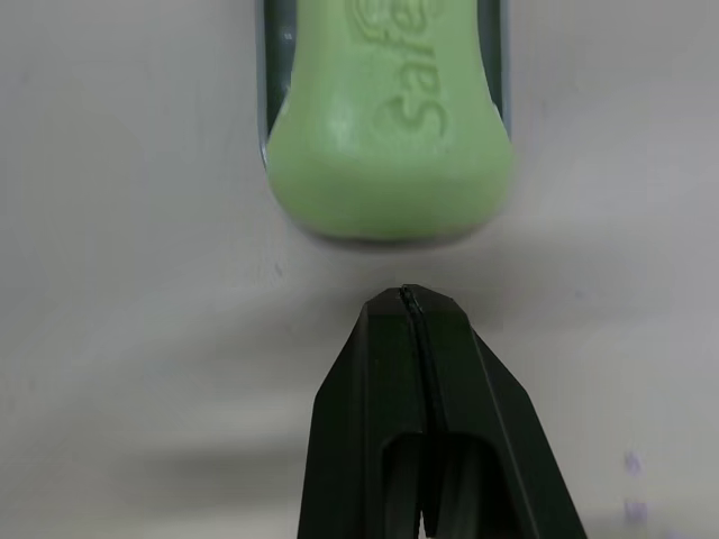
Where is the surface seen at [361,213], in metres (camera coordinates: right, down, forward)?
(-0.001, -0.010, 0.085)

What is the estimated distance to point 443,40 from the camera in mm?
74

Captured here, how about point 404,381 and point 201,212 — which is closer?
point 404,381

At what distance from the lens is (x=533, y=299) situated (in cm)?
9.9

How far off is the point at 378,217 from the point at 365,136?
1.6 cm

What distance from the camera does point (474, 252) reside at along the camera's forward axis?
98 millimetres

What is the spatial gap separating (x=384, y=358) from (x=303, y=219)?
40 millimetres

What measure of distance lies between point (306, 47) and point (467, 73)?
1.14 inches

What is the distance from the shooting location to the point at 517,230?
0.10 metres

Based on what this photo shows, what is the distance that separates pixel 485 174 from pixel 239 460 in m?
0.08

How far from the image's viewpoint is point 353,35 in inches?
2.87

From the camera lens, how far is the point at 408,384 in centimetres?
6.4

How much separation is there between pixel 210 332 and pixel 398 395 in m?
0.06

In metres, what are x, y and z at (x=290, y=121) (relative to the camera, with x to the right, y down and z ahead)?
(-0.013, -0.027, 0.080)

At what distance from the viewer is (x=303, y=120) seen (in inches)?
3.06

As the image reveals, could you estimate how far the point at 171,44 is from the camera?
0.10m

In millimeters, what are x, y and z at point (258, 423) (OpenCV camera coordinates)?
(-23, 34, 96)

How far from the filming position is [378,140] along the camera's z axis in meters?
0.07
